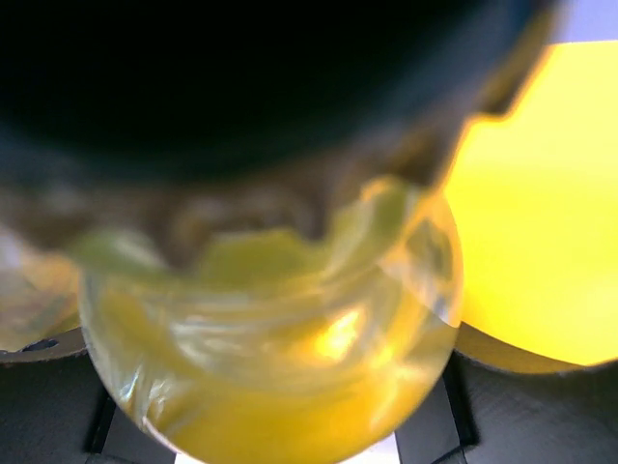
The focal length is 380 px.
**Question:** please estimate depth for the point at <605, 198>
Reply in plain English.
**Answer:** Looking through the camera, the point at <605, 198> is about 19.6 centimetres away.

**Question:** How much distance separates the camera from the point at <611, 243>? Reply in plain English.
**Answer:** The distance between the lens and the point at <611, 243> is 18.6 centimetres.

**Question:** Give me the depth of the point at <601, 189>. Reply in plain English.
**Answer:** The point at <601, 189> is at a depth of 19.8 centimetres.

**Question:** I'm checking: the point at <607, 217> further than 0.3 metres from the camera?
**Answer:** No.

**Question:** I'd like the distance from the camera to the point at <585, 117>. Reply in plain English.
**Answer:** The point at <585, 117> is at a depth of 21.7 centimetres.

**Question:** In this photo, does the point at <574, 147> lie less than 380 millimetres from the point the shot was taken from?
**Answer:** Yes.

